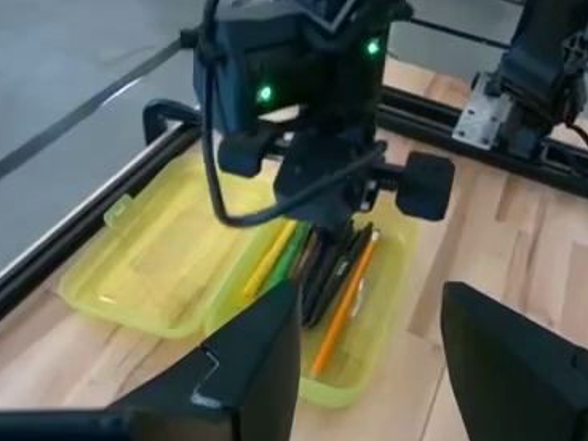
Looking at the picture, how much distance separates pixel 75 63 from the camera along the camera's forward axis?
2313 mm

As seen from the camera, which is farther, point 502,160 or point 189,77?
point 189,77

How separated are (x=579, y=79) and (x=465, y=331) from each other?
22.38 inches

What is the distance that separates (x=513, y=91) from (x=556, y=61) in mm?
61

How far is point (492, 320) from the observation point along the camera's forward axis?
8.3 cm

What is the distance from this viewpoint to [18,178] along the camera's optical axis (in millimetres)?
1804

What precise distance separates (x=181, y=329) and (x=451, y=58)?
2512 millimetres

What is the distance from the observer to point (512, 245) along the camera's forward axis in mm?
543

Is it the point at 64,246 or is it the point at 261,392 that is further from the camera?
the point at 64,246

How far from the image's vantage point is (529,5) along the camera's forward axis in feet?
1.71

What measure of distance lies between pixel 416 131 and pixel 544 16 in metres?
0.20

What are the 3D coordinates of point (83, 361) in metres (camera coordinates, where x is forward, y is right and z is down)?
(0.435, -0.171, 0.116)

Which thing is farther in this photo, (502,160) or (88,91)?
(88,91)

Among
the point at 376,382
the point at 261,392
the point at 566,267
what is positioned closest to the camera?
the point at 261,392

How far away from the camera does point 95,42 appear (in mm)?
2451

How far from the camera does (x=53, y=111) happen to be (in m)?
2.08

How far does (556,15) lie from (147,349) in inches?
19.55

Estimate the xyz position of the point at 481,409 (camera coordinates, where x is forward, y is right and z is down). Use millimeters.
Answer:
(83, 31, 31)

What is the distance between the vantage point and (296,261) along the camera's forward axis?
505 mm

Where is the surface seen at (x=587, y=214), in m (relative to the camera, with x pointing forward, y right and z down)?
(0.579, 0.341, -0.006)

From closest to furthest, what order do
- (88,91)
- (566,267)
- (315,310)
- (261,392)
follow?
(261,392)
(315,310)
(566,267)
(88,91)

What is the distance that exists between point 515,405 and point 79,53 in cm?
263.1

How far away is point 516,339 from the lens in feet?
0.25
